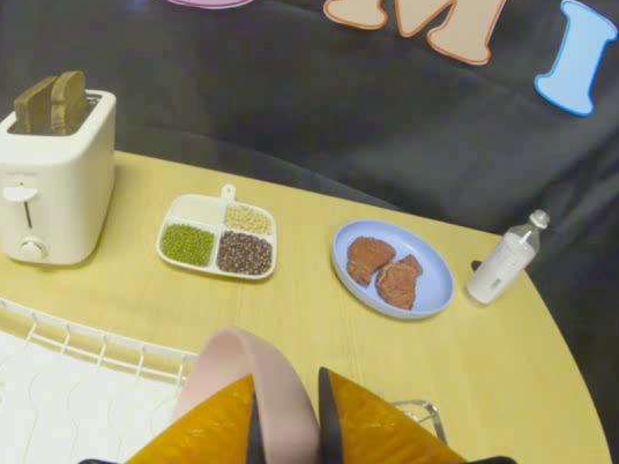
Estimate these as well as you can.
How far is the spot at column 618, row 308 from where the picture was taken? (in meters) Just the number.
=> 0.741
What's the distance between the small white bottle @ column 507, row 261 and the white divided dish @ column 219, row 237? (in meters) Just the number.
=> 0.415
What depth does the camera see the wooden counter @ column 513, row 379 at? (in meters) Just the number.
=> 0.448
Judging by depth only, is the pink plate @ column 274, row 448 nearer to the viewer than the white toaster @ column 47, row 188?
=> Yep
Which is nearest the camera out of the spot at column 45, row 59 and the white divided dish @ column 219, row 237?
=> white divided dish @ column 219, row 237
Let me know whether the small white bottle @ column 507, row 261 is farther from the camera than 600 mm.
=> Nope
